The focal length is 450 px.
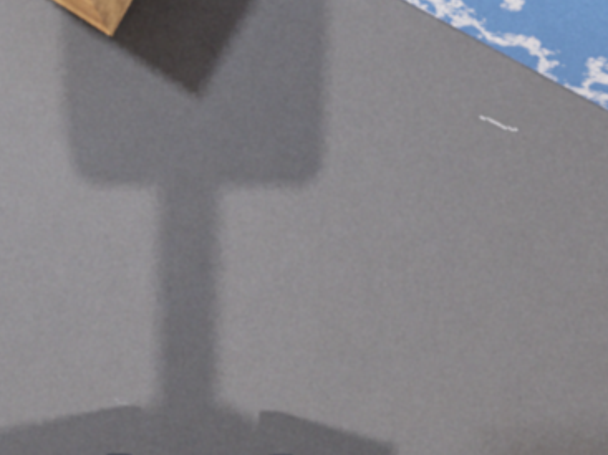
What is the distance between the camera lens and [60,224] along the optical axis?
4.78 inches

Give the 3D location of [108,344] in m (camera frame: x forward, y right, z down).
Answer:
(0.123, -0.058, 0.035)

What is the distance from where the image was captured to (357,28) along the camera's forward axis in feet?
0.45

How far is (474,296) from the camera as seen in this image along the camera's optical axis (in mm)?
142

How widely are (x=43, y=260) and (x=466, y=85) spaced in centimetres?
13.0

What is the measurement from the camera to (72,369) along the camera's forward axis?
0.12 metres

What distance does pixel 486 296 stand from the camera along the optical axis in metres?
0.14

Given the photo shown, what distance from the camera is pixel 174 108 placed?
0.420 ft

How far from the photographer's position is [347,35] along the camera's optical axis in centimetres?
13.7

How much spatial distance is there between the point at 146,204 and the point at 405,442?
10.6cm

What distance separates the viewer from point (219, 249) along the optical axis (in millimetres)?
129

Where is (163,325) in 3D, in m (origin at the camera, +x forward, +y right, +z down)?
(0.126, -0.042, 0.029)

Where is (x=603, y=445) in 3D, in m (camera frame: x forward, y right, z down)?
(0.148, 0.090, 0.068)

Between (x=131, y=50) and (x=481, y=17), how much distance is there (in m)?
0.64

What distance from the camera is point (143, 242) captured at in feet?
0.41
